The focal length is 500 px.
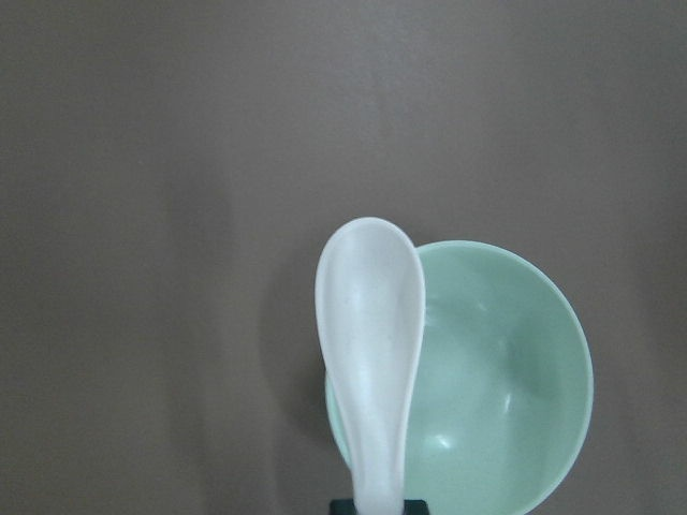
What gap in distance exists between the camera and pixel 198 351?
0.871ft

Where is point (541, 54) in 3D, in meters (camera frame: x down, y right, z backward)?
(-0.142, 0.136, -0.343)

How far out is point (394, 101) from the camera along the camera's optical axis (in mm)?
314

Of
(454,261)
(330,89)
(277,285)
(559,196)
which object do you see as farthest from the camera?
(559,196)

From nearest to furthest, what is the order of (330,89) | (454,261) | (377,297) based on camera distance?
(377,297) < (454,261) < (330,89)

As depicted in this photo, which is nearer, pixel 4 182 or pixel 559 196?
pixel 4 182

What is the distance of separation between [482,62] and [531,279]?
16.2 centimetres

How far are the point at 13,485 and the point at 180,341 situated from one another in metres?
0.101

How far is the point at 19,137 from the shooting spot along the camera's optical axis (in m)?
0.266

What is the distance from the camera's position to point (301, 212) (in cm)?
29.0

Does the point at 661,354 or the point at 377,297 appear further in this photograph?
the point at 661,354

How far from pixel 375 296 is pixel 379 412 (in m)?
0.039

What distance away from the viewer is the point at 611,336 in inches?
12.48

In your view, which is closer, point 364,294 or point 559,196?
point 364,294

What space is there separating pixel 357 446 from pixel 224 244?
0.159m

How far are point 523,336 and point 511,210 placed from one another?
0.283ft

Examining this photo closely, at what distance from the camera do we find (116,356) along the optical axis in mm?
257

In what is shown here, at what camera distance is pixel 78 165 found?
0.269 meters

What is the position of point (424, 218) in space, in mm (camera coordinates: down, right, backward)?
(-26, 49, -305)

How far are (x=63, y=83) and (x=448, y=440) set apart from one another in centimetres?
29.0

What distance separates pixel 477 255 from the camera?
0.816 ft

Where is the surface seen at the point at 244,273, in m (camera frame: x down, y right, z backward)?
(0.007, -0.055, -0.277)

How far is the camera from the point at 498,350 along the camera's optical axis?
28.4cm
